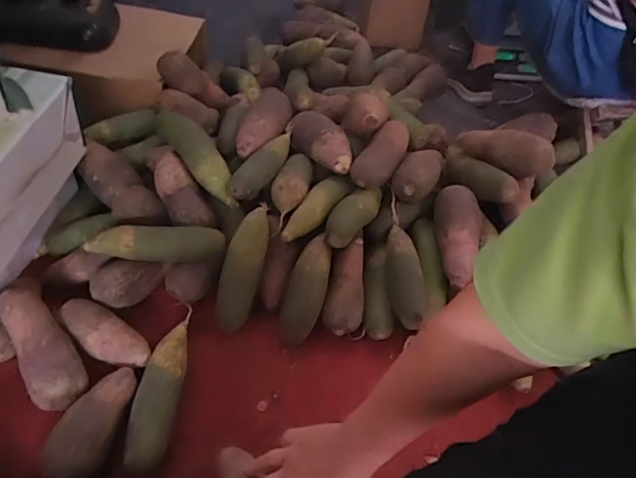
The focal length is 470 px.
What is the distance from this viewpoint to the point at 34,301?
654mm

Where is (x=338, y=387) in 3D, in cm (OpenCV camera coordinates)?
(3.1, 22.5, 70.7)

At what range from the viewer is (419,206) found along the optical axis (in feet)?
2.79

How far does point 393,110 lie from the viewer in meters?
0.90

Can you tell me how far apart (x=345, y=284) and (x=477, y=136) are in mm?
355

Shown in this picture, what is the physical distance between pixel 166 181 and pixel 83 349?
0.28m

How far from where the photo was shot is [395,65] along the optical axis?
1.33 m

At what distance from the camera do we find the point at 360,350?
74.7 cm

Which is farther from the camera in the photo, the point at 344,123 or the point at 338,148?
the point at 344,123

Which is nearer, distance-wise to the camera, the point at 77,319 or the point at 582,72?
the point at 77,319

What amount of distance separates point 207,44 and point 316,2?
24.41 inches

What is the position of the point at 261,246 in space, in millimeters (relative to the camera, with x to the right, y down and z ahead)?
(-90, 12, 738)

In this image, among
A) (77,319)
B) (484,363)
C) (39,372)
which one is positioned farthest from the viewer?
(77,319)

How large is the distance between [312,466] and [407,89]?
1084 millimetres

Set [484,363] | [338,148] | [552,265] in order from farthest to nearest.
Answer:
[338,148]
[484,363]
[552,265]

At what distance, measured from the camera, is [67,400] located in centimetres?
61.7

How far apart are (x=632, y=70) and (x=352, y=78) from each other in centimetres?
71.5

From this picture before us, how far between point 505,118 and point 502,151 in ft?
2.05

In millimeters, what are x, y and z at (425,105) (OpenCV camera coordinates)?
(302, -374, 1305)

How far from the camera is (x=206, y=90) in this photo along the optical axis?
3.238ft

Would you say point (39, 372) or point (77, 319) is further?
point (77, 319)

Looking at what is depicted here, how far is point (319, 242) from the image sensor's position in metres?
0.76

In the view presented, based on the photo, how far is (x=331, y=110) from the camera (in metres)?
1.01
